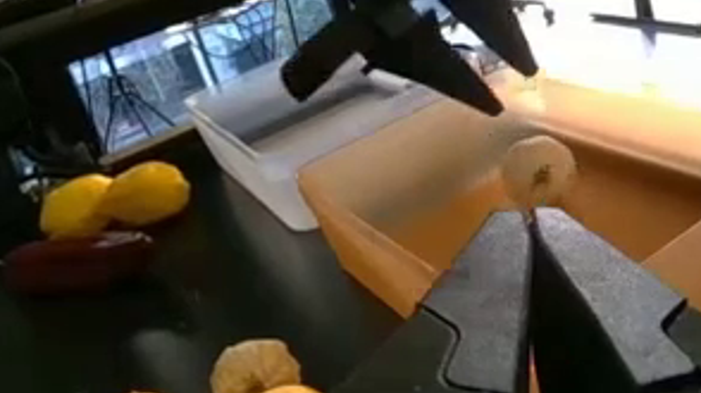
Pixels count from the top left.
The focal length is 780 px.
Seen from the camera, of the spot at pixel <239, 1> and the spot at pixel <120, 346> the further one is the spot at pixel <239, 1>.
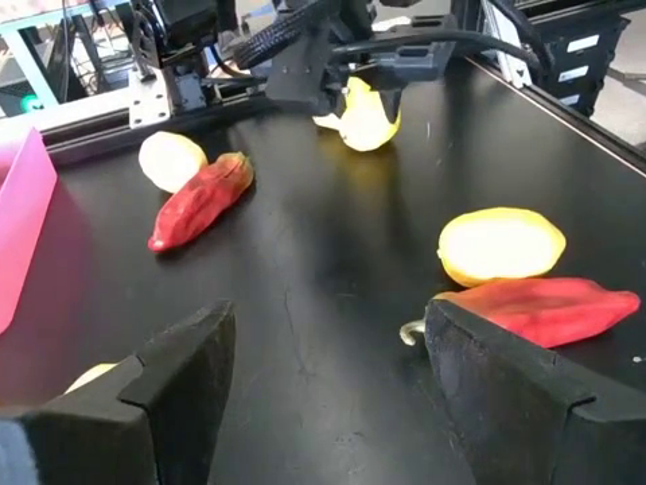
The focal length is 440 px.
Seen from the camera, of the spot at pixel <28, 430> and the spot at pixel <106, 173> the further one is the spot at pixel <106, 173>.
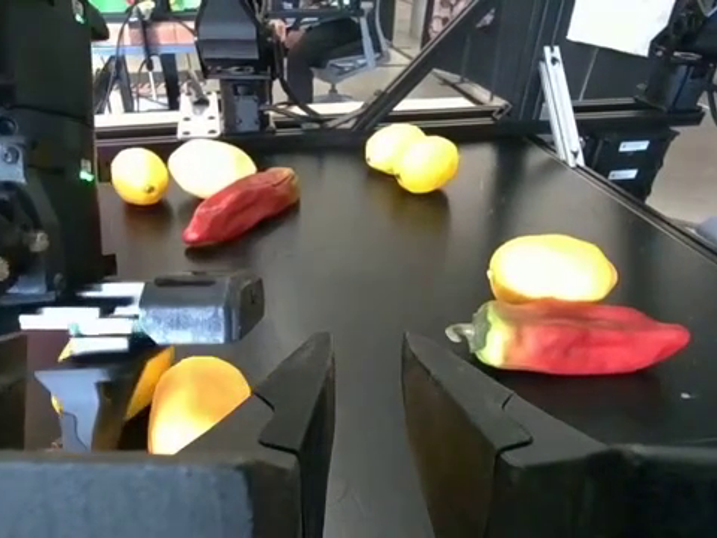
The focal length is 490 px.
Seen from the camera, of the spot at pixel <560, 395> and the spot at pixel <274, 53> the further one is the spot at pixel <274, 53>.
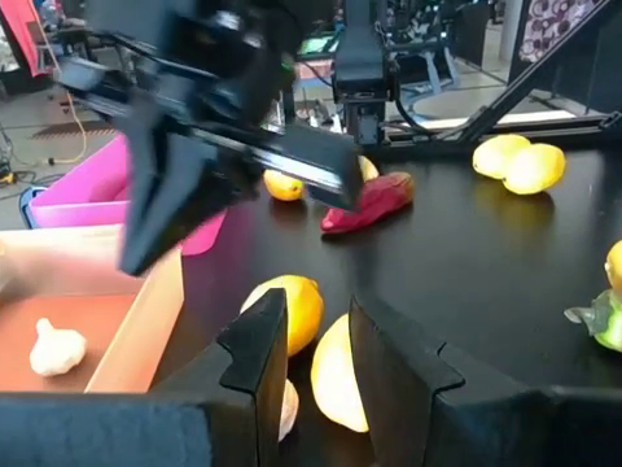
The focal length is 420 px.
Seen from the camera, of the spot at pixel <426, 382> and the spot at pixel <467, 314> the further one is the spot at pixel <467, 314>.
